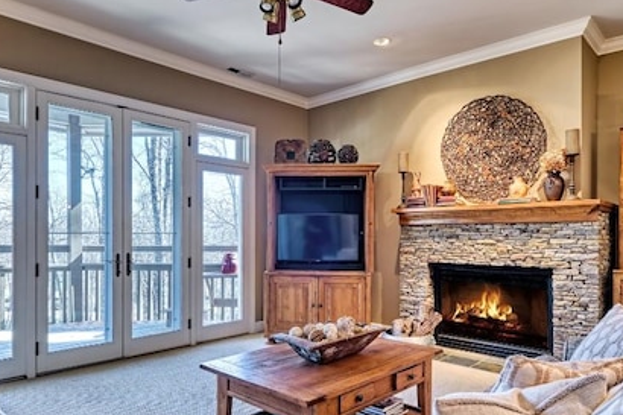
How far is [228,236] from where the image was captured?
521 centimetres

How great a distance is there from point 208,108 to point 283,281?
2.04m

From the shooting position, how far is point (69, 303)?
3.89m

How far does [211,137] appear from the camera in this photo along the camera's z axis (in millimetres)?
5108

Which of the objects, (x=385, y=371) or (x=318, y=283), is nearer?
(x=385, y=371)

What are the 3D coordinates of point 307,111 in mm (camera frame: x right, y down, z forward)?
(-61, -1250, 6227)

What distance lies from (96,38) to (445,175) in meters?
3.53

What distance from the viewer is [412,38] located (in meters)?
4.33

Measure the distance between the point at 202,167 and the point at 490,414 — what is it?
4274 mm

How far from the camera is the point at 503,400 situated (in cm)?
112

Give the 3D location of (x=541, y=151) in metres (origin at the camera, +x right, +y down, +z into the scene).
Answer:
(2.03, -0.48, 4.18)

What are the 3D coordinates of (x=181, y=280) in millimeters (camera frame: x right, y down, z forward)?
(-1343, 758, 4662)

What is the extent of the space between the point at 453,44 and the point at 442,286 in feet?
7.75

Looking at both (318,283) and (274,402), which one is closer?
(274,402)

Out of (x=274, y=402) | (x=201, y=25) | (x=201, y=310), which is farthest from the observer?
(x=201, y=310)

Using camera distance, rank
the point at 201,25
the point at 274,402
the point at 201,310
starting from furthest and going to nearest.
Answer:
the point at 201,310 → the point at 201,25 → the point at 274,402

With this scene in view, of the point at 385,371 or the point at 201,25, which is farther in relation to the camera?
the point at 201,25

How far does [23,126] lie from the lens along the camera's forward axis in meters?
3.69

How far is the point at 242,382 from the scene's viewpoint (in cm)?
224

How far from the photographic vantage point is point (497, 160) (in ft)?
14.5

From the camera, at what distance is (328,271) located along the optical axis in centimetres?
501

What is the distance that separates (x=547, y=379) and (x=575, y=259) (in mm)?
2970

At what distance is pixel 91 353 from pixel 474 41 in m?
4.46
